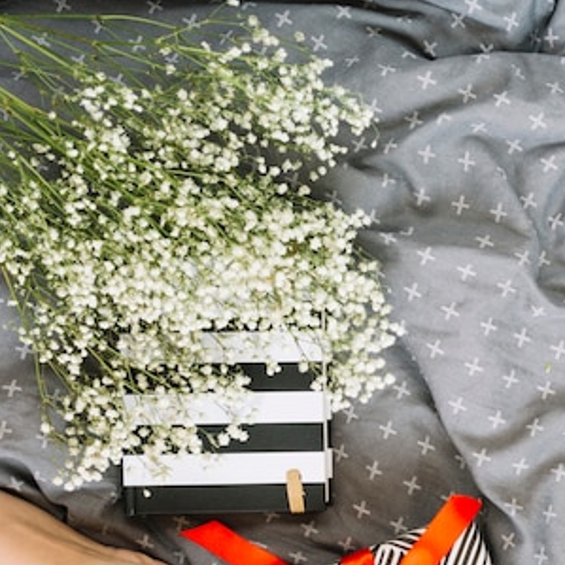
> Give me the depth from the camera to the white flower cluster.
Roughly 107.6 cm from the viewpoint.
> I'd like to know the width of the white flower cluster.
Around 27.1 cm across.
